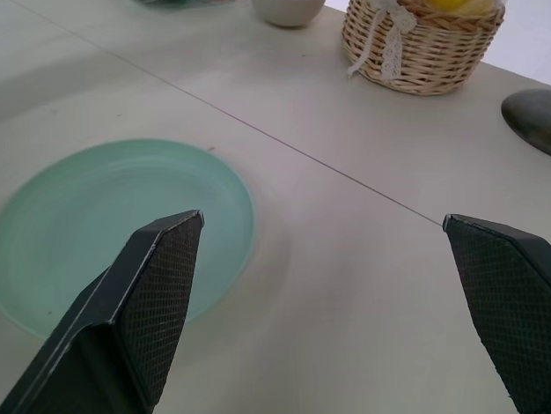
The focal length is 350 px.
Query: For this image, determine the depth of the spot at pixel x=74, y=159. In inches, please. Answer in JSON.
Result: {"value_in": 11.8}
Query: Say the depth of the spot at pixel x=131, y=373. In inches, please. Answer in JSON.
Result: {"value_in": 2.4}
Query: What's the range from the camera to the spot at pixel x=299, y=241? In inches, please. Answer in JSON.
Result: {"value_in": 11.9}
